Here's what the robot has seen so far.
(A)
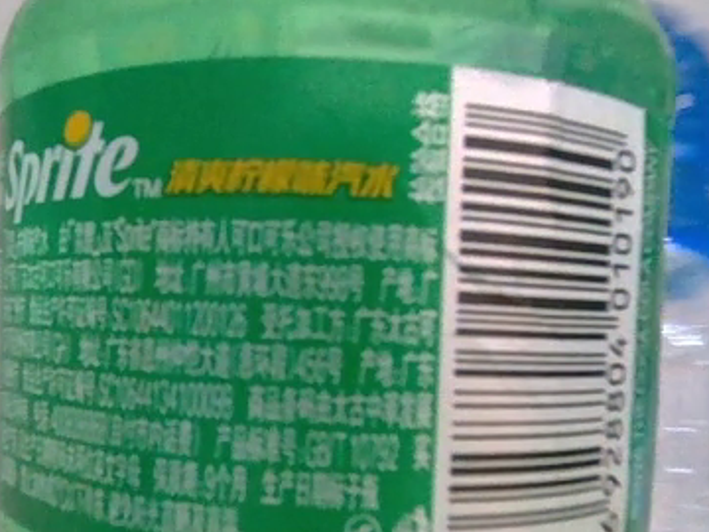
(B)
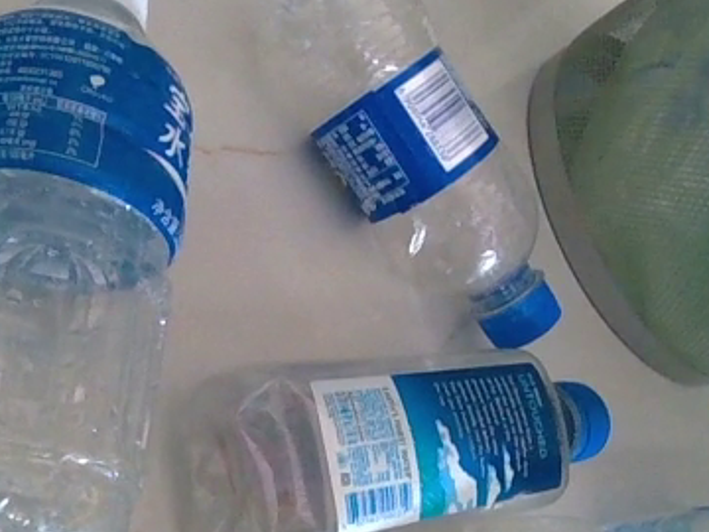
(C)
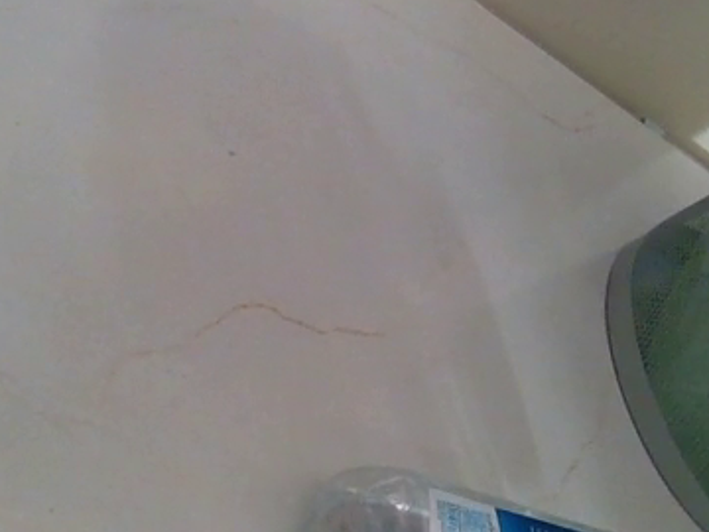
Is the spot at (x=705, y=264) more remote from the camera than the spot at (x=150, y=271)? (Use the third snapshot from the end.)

yes

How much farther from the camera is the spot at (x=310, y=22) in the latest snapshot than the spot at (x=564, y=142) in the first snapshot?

349 mm

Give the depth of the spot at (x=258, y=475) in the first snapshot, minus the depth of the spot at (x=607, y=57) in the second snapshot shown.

-364 mm

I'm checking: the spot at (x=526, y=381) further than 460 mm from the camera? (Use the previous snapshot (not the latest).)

no

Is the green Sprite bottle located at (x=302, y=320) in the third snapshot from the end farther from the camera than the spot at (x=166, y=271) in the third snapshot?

no

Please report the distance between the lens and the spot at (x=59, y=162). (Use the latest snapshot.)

272 mm

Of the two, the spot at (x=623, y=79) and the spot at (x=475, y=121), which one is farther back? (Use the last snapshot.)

the spot at (x=623, y=79)

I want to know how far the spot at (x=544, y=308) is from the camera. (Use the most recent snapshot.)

424 mm

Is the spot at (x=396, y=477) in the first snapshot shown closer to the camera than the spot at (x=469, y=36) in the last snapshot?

yes

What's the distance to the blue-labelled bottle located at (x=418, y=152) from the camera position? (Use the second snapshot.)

270 mm

